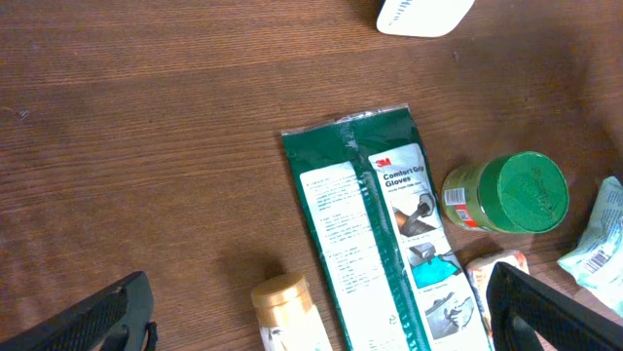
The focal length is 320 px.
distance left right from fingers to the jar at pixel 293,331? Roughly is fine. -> Left: 14 mm.
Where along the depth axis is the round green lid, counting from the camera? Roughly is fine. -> 252 mm.
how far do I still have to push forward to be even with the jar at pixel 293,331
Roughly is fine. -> 97 mm.
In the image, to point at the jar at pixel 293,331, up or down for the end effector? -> Down.
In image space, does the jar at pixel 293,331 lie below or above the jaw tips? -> Below.
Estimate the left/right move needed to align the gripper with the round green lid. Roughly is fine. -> Right: 169 mm.
